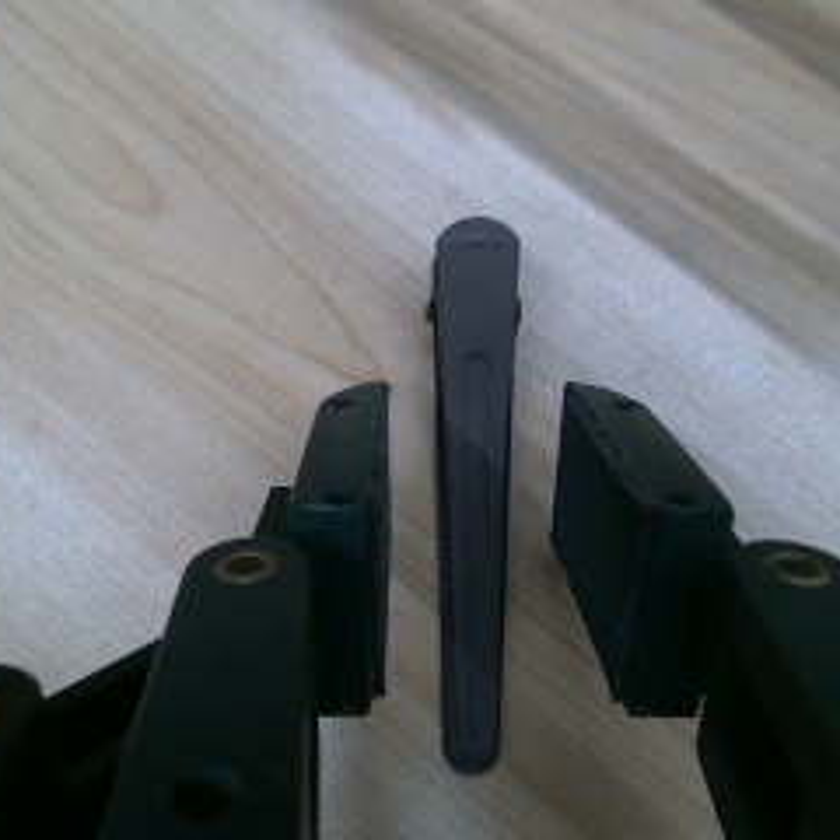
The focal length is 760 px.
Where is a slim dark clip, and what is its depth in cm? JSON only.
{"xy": [470, 509], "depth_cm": 11.0}
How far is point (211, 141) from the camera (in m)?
0.128
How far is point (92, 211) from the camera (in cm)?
12.7
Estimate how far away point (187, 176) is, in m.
0.127
